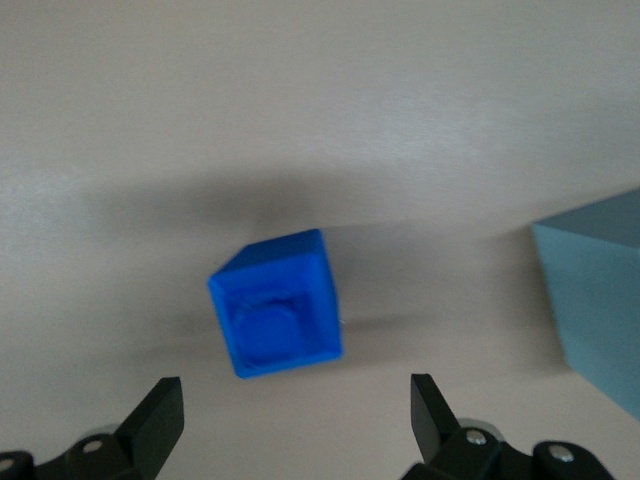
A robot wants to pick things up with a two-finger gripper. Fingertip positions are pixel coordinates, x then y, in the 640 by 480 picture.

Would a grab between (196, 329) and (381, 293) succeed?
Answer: Yes

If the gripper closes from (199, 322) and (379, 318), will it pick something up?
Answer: Yes

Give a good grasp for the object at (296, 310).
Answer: [[214, 314], [354, 282]]

